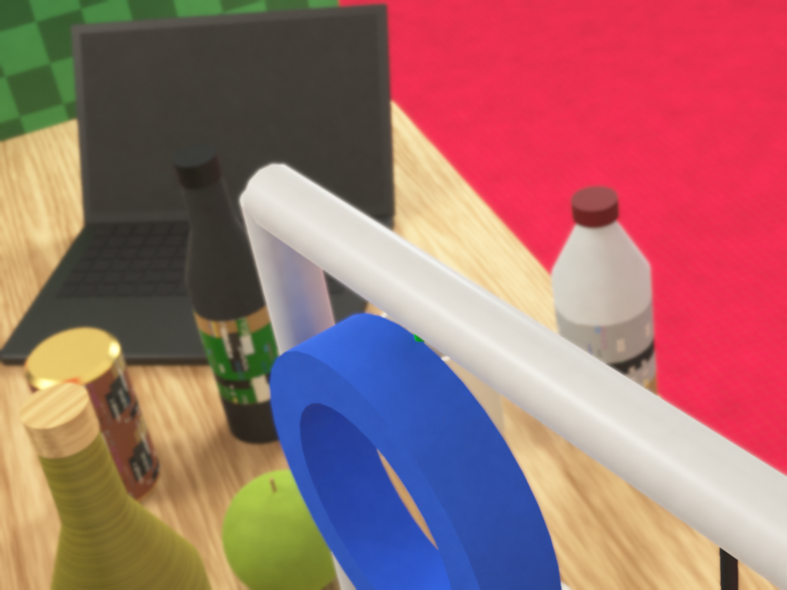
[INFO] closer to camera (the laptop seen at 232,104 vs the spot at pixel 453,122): the laptop seen at 232,104
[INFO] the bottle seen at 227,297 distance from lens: 0.9 metres
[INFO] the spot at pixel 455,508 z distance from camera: 0.3 metres
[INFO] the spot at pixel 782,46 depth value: 2.9 metres
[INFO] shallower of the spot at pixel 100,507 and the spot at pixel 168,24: the spot at pixel 100,507
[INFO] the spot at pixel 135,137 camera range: 1.3 metres
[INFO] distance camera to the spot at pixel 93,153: 1.3 metres
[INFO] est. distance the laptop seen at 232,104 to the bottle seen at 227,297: 0.4 metres
